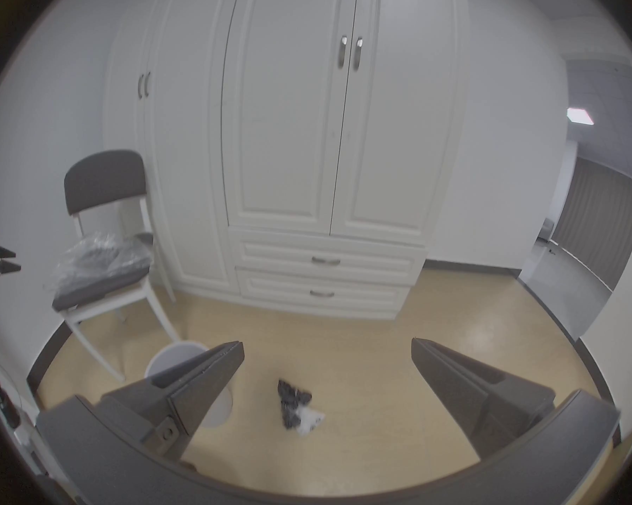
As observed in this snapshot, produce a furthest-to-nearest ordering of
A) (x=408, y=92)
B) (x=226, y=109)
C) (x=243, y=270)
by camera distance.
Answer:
(x=243, y=270) > (x=226, y=109) > (x=408, y=92)

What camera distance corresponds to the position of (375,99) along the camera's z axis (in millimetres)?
426

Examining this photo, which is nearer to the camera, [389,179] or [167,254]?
[389,179]

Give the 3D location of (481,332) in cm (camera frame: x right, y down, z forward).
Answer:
(96.8, 47.4, 77.5)

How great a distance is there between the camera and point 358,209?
610 mm

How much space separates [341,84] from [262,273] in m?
0.752

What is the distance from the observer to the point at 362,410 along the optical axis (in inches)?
19.96

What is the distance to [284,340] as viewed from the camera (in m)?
0.763

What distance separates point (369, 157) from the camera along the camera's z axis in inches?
20.42

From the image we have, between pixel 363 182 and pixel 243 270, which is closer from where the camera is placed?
pixel 363 182

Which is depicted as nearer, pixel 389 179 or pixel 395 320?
pixel 389 179

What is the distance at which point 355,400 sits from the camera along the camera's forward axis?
0.543m

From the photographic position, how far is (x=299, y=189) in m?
0.593

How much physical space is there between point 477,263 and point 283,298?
1639mm

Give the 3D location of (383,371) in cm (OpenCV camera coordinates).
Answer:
(27.6, 49.3, 64.0)

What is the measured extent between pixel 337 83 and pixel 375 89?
11.4 cm

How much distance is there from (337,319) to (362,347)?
191 millimetres

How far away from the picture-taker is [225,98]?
1.465 feet

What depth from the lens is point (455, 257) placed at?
1.276 m

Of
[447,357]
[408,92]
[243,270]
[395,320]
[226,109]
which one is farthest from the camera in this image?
[395,320]

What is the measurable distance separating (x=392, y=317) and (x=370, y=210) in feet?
1.943

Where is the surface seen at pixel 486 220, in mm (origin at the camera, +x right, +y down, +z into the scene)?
(1331, -253, 1081)

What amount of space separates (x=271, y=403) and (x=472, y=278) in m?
1.701
